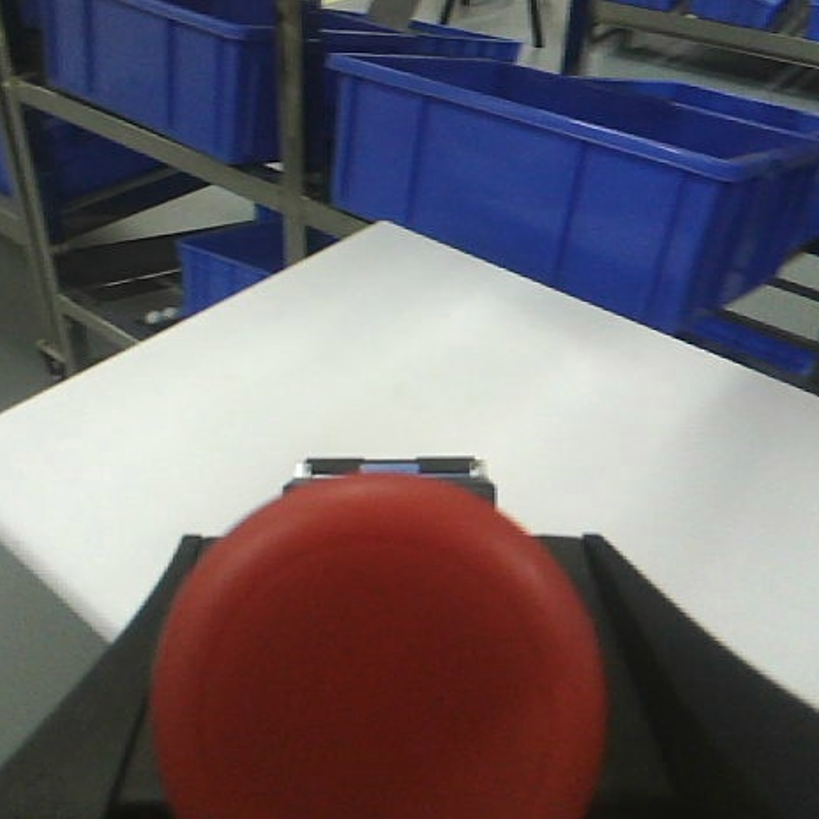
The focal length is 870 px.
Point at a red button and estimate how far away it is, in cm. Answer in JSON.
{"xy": [380, 650], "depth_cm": 7.5}
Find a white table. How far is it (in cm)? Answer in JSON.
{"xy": [571, 415], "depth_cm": 64.7}
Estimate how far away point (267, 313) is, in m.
0.747
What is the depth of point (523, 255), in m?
0.887
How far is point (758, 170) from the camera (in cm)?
76.3
